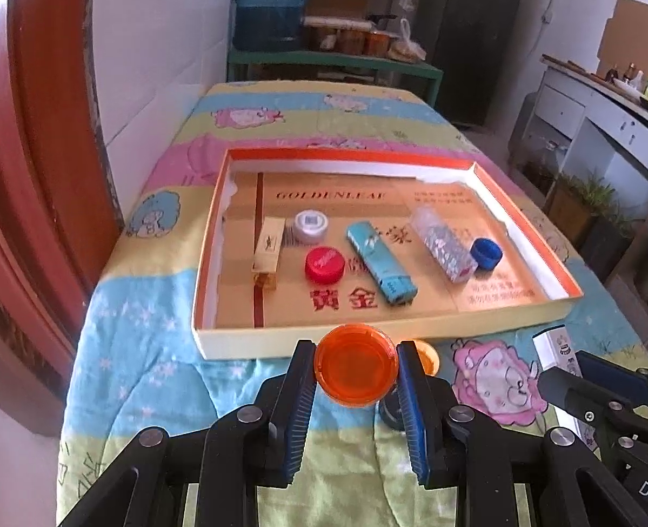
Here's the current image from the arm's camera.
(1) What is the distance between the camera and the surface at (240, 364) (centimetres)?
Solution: 20 cm.
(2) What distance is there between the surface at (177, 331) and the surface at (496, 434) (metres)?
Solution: 0.20 m.
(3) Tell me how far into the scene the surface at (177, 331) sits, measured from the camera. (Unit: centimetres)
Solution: 21 cm.
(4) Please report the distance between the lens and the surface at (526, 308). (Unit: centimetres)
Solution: 21 cm.
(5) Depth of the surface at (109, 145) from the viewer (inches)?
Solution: 10 in.
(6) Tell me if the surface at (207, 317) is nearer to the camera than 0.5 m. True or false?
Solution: True.
